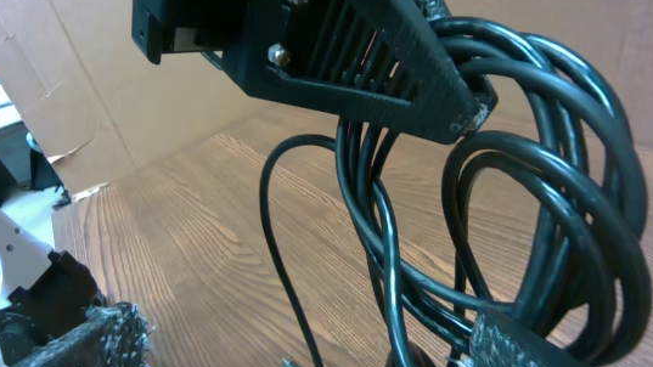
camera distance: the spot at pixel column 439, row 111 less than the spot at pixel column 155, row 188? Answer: Yes
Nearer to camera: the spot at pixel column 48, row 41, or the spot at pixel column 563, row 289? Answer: The spot at pixel column 563, row 289
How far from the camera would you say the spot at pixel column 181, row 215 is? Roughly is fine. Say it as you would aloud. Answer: Seventy-one centimetres
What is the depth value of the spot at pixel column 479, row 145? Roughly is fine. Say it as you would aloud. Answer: Eleven centimetres
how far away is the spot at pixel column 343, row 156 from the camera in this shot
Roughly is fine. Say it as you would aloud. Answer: Fourteen centimetres
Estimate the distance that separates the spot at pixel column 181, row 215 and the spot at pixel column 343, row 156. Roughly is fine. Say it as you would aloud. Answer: Sixty-three centimetres
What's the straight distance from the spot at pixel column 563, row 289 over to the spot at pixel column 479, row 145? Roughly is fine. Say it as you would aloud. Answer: Four centimetres
